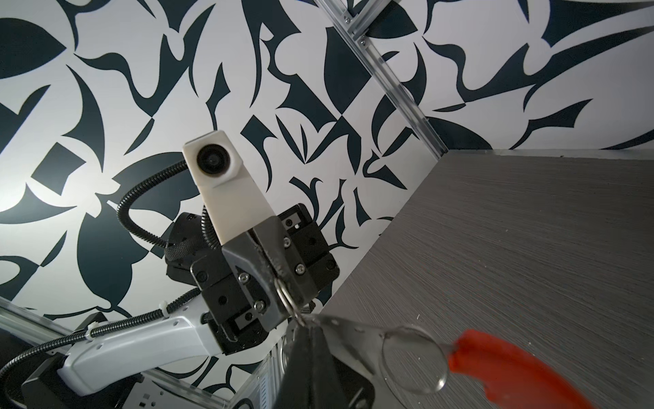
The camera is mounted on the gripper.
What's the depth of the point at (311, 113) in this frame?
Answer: ~24 inches
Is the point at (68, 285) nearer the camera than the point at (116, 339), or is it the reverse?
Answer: the point at (116, 339)
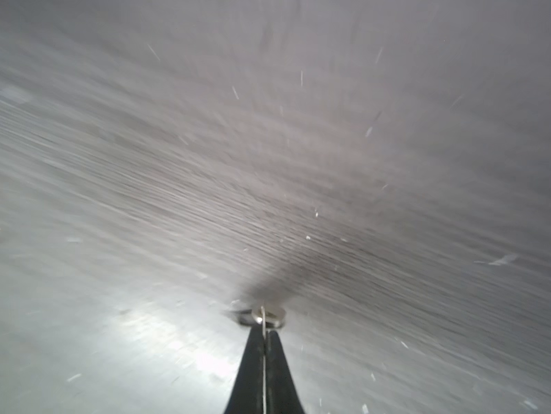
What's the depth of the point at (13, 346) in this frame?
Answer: ~6 inches
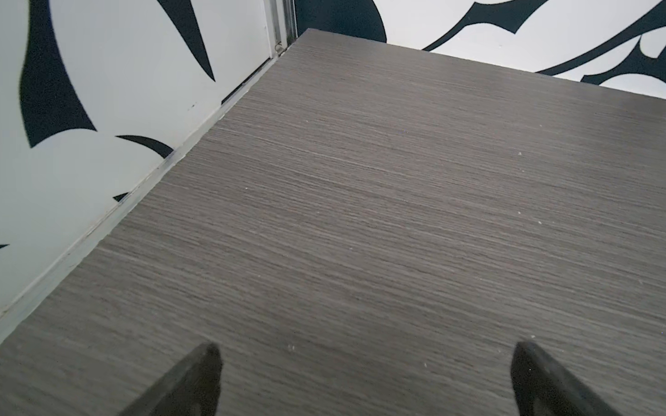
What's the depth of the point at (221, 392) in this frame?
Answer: ~6 inches
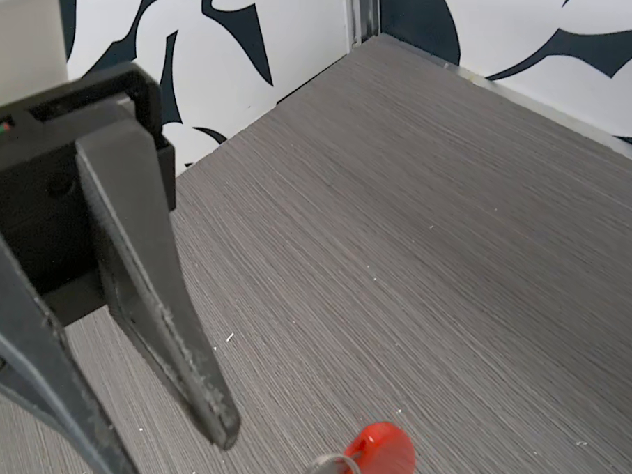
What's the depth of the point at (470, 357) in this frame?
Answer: ~16 inches
